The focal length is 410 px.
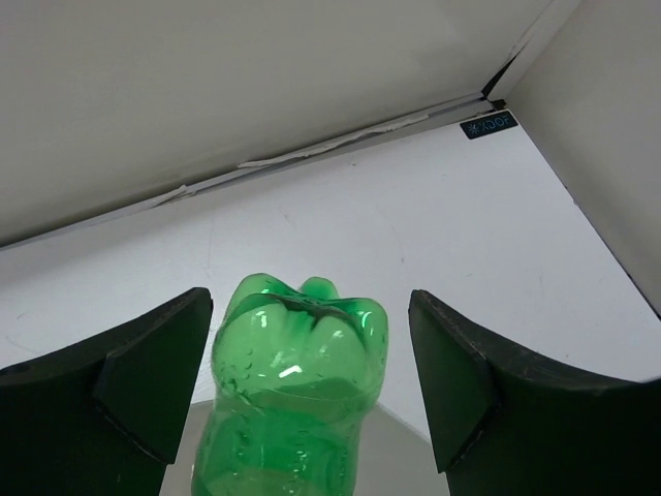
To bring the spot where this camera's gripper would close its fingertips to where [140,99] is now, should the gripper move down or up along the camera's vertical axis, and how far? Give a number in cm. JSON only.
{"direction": "up", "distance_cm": 15.8}

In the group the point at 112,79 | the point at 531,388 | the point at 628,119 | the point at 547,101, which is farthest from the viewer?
the point at 547,101

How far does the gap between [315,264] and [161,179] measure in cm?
22.1

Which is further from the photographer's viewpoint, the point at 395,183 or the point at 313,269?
the point at 395,183

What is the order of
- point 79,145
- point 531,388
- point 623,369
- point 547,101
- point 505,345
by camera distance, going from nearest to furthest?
point 531,388
point 505,345
point 79,145
point 623,369
point 547,101

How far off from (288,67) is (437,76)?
0.892 feet

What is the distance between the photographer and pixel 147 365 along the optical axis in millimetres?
99

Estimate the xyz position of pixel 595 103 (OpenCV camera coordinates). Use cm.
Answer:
(41.6, -22.6, 61.1)

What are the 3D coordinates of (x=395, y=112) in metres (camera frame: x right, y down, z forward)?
(0.115, -0.221, 0.640)

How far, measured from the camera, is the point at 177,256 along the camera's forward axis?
49.0 centimetres

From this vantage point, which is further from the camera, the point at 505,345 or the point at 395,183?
the point at 395,183

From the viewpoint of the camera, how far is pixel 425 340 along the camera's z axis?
0.128 metres

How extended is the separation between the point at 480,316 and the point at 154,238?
428mm

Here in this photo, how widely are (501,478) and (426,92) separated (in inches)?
25.00

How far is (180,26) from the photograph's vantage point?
1.064 feet

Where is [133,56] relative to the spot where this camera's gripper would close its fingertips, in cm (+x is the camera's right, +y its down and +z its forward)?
(-15.0, -17.7, 18.0)

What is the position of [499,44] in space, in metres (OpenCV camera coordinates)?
(0.262, -0.306, 0.594)

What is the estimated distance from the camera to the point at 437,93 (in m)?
0.647

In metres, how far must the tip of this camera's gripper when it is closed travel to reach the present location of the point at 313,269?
0.366

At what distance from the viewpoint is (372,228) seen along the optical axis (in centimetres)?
55.5

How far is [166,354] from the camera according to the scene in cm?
11.0

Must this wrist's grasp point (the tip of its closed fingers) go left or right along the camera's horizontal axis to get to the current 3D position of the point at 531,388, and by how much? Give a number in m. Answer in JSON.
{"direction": "right", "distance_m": 0.037}

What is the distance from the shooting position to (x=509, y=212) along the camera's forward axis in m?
0.611

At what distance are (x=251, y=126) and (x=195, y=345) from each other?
408 millimetres

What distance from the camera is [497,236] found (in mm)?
590

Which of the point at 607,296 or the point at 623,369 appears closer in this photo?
the point at 623,369

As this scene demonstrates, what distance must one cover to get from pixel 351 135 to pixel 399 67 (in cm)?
12.5
